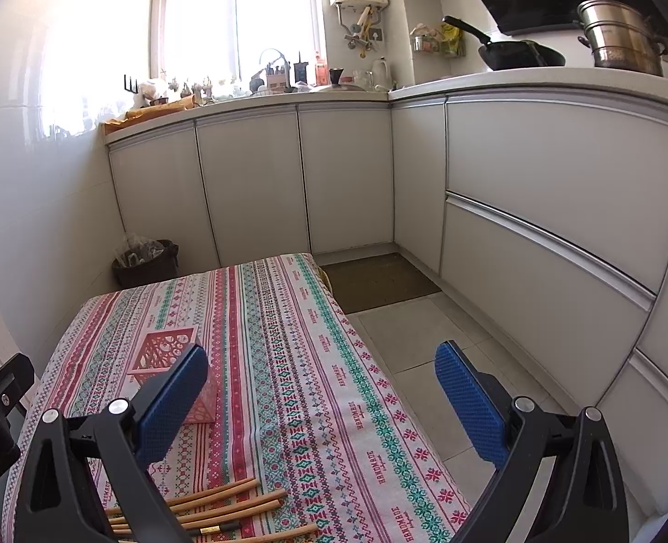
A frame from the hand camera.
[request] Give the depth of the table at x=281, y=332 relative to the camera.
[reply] About 44.3 centimetres
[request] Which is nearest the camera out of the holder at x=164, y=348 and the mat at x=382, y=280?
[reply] The holder
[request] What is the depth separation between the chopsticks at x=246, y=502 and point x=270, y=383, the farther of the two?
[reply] About 15.5 centimetres
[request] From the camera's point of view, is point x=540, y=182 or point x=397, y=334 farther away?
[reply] Point x=397, y=334
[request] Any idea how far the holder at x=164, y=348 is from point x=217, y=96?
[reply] About 157.5 centimetres
